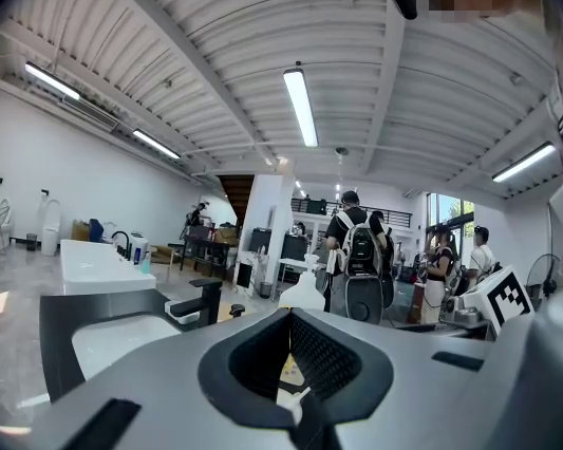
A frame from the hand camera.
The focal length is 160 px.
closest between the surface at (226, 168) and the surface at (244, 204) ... the surface at (226, 168)
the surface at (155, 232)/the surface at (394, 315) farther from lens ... the surface at (155, 232)
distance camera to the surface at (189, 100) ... 6.4 ft
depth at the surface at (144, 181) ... 11.0 ft
